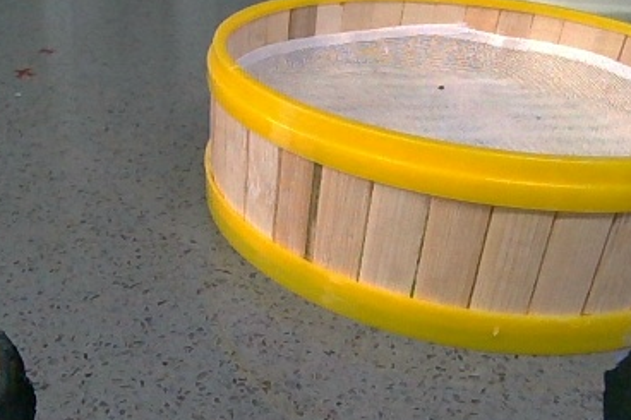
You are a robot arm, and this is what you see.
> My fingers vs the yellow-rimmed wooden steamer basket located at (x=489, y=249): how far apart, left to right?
6.1 centimetres to the right
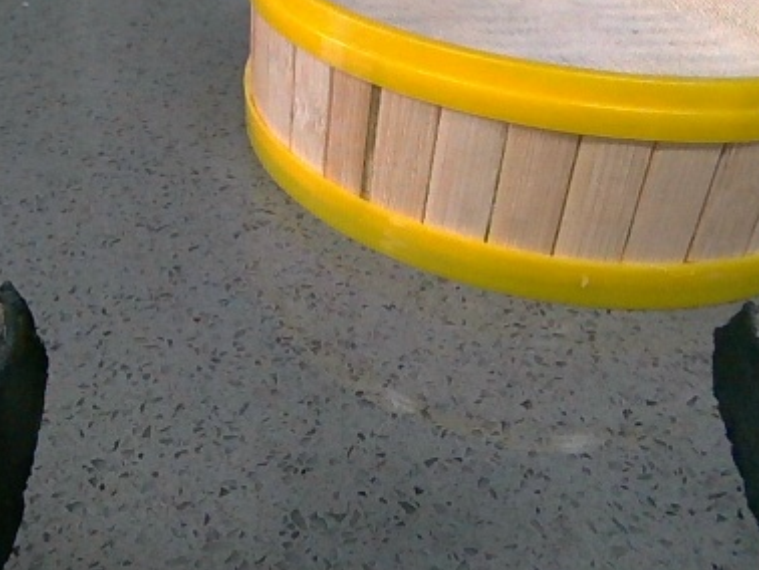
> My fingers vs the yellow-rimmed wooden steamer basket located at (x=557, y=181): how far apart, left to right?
5.5 centimetres to the right
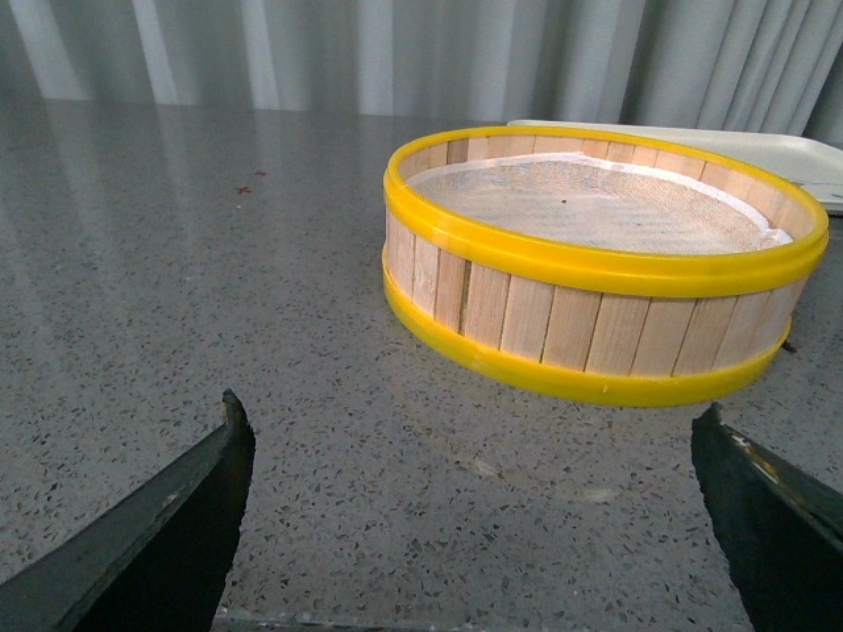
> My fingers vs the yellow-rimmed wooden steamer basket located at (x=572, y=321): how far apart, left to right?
4.9 centimetres to the right
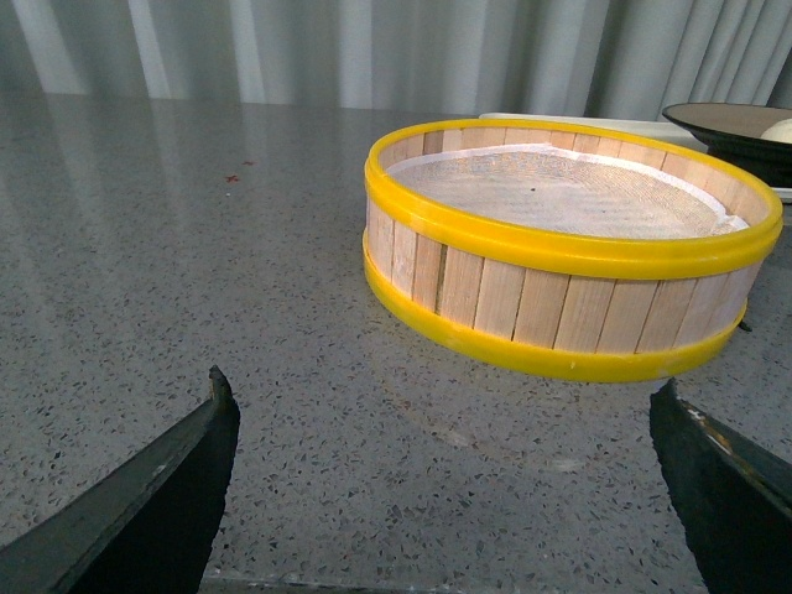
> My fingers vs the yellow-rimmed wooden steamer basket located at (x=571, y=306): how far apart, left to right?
6.2 centimetres to the right
